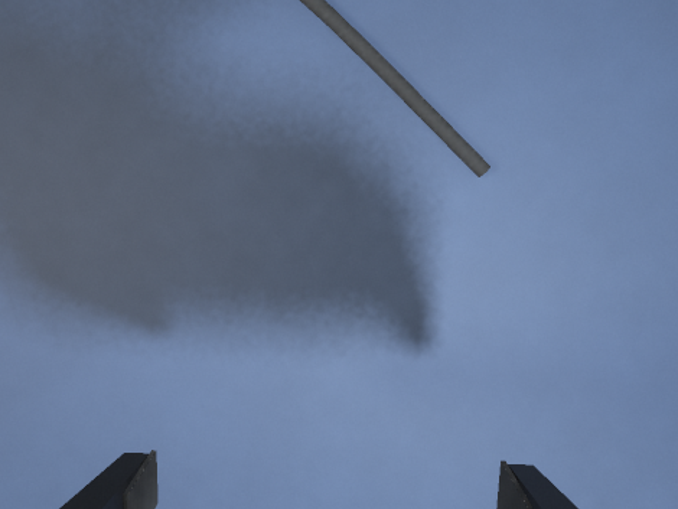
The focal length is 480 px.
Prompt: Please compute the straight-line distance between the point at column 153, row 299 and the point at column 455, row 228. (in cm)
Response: 12.4 centimetres.

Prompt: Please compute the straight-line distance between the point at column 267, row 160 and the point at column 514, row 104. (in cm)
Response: 9.4 centimetres.

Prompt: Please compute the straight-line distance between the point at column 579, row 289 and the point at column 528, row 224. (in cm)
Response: 3.3 centimetres.

